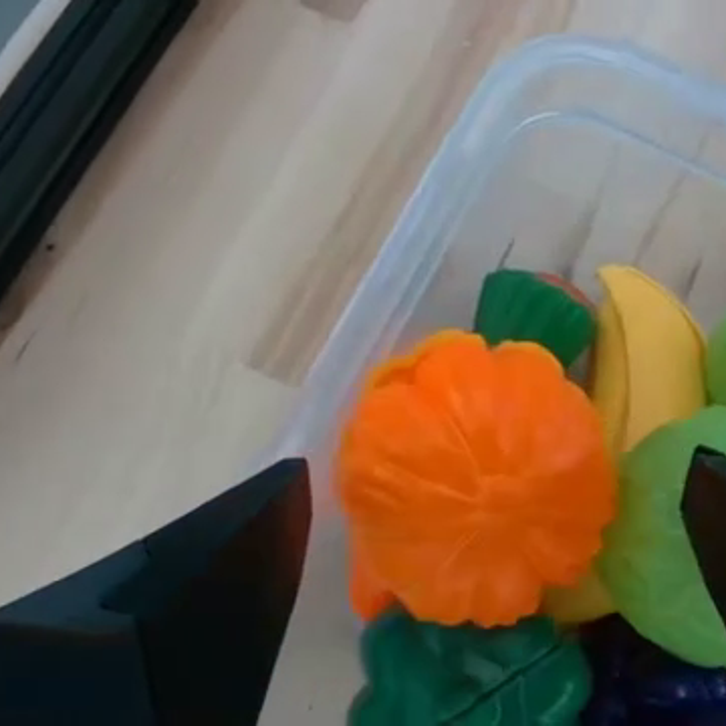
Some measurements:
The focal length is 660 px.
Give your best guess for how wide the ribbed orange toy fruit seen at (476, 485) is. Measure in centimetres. 5.0 cm
